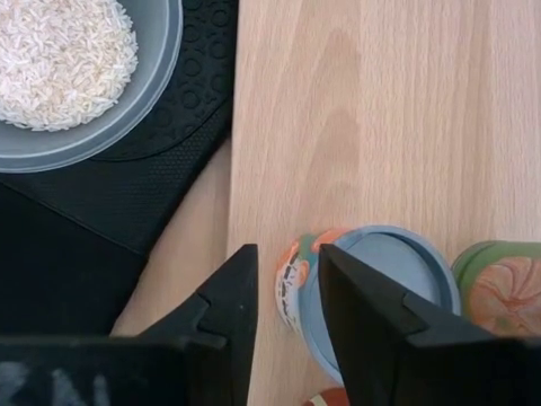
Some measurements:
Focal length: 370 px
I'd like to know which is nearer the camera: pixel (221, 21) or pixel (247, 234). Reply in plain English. Checking pixel (221, 21) against pixel (247, 234), the one with less depth is pixel (247, 234).
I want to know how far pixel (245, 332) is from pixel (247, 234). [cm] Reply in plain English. The straight-line distance between pixel (245, 332) and pixel (247, 234) is 12.3 cm.
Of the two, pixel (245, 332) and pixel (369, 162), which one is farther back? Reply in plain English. Between pixel (245, 332) and pixel (369, 162), the more distant from the lens is pixel (369, 162).
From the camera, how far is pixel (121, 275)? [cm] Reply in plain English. The depth of pixel (121, 275) is 20.9 cm.
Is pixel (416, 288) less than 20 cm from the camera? Yes.
